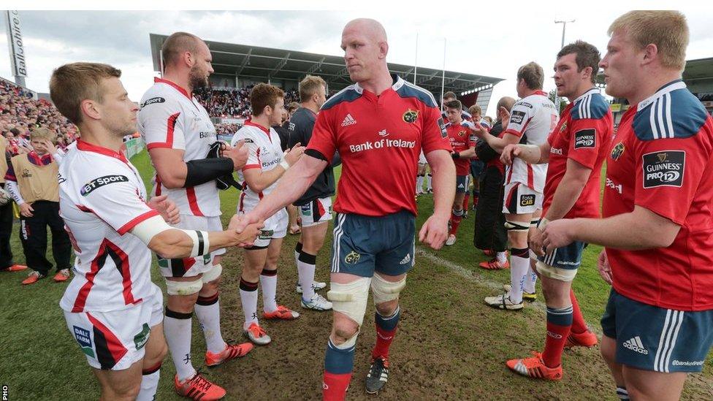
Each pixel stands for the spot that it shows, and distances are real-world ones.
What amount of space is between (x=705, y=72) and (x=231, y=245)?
59914mm

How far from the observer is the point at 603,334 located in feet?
7.14

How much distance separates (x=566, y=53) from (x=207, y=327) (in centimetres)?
413

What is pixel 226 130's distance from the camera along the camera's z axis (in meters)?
34.9

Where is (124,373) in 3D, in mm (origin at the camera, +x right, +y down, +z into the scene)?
(-1304, 973, 1958)

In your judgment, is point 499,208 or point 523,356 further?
point 499,208

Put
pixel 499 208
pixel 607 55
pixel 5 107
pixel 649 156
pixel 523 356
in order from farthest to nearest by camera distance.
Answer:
1. pixel 5 107
2. pixel 499 208
3. pixel 523 356
4. pixel 607 55
5. pixel 649 156

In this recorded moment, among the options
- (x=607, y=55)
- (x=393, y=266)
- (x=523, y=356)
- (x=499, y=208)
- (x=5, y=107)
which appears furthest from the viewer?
(x=5, y=107)

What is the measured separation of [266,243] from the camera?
3648 millimetres

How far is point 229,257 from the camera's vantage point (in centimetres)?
609

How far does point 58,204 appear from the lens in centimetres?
555

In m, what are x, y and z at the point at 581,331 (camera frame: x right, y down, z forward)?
(2.25, 1.31, 3.49)

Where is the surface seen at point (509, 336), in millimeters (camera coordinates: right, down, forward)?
(1653, 1467, 3762)

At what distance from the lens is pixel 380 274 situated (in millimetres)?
2803

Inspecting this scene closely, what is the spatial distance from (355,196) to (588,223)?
1492mm

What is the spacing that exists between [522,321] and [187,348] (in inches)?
140

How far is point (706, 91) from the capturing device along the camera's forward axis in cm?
4491

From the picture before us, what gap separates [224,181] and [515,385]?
308 centimetres

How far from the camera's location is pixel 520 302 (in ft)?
14.1

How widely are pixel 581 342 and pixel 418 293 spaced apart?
189 centimetres

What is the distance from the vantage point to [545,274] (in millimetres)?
3020

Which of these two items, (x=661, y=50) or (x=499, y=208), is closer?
(x=661, y=50)

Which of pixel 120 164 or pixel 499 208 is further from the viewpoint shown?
pixel 499 208
